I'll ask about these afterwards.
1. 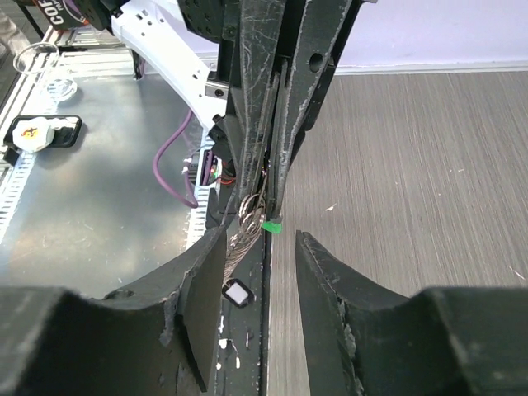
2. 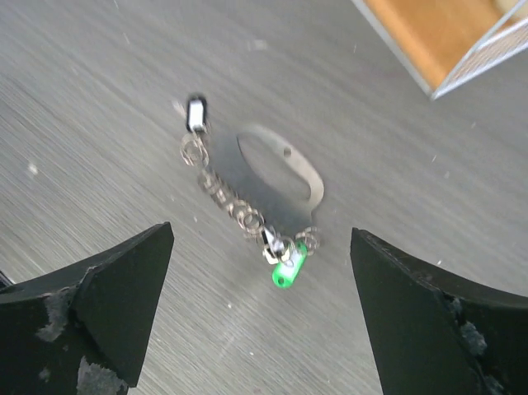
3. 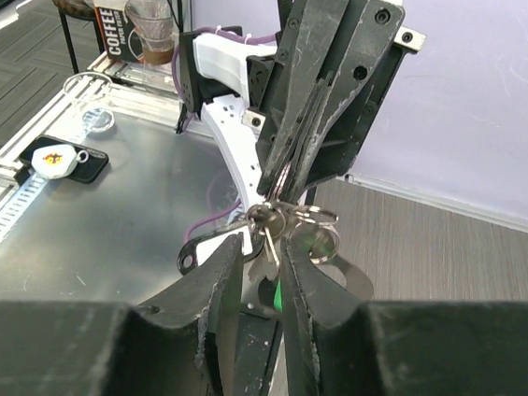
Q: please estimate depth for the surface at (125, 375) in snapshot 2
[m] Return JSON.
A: {"estimate_m": 0.103}
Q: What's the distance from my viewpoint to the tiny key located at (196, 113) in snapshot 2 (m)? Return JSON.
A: {"estimate_m": 0.359}
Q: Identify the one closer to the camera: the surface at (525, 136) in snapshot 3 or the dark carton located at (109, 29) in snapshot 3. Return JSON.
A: {"estimate": "surface at (525, 136) in snapshot 3"}
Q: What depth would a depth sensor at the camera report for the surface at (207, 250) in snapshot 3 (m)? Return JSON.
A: {"estimate_m": 0.180}
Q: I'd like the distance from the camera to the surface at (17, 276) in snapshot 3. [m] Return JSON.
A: {"estimate_m": 0.554}
